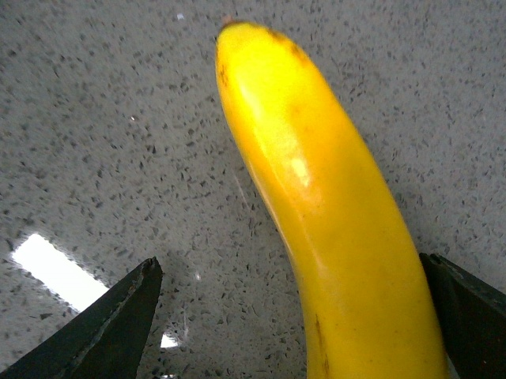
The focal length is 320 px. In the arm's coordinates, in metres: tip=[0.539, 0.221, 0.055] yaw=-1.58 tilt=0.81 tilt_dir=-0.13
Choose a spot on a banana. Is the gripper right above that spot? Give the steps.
Banana: at (316, 205)
Going straight down, the gripper lands at: (267, 266)
Error right in the picture: about 0.007 m
Error up in the picture: about 0.015 m
Picture right, in the arm's axes = (cos(yaw), sin(yaw)) = (cos(-1.58), sin(-1.58)) = (-0.009, -1.000)
Picture up, in the arm's axes = (-sin(yaw), cos(yaw)) = (1.000, -0.009)
Move = error right * picture right + error up * picture up = 0.007 * (-0.009, -1.000) + 0.015 * (1.000, -0.009) = (0.015, -0.007) m
New position = tip + move = (0.539, 0.221) + (0.015, -0.007) = (0.554, 0.214) m
Length of the move = sqrt(0.015^2 + (-0.007)^2) = 0.017 m
Lined up (within 0.02 m)? 0.017 < 0.02, so yes
